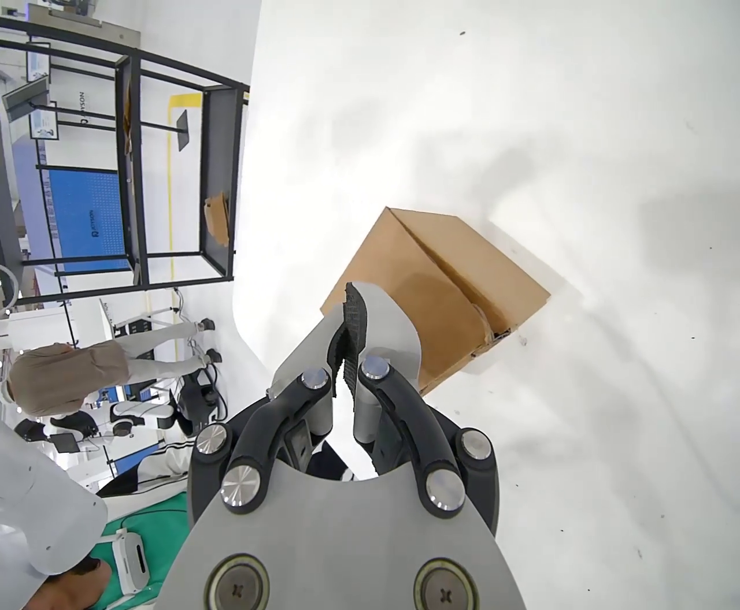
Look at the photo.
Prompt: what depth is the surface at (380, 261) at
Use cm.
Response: Around 15.0 cm.

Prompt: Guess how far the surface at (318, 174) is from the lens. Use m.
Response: That's 0.282 m.

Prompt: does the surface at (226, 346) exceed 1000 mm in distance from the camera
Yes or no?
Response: yes

